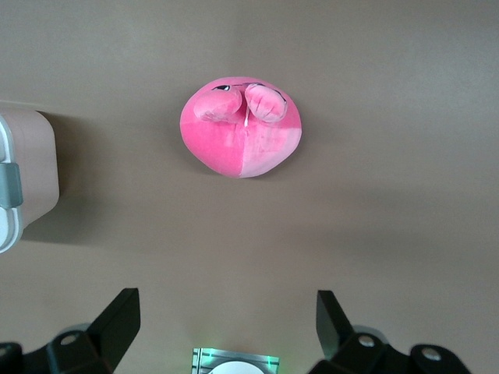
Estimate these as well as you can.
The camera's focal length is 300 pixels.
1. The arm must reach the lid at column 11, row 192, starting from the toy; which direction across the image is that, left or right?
Left
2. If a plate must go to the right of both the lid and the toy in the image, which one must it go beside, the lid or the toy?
The toy
